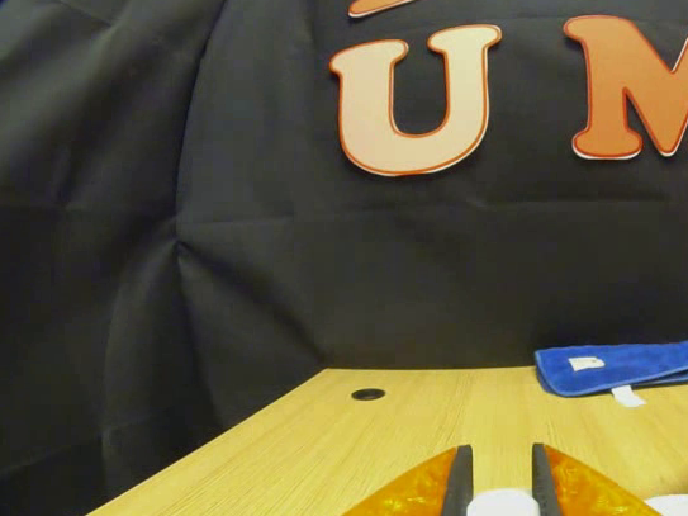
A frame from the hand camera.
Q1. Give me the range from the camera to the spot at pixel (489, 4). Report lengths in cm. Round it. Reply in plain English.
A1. I'd say 58 cm.

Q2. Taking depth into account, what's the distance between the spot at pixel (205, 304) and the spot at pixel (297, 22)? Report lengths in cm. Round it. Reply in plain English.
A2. Roughly 65 cm.

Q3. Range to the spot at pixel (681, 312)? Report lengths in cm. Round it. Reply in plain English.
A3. Roughly 49 cm from the viewpoint.

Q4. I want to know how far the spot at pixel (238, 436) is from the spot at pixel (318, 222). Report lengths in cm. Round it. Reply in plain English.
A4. They're about 43 cm apart.

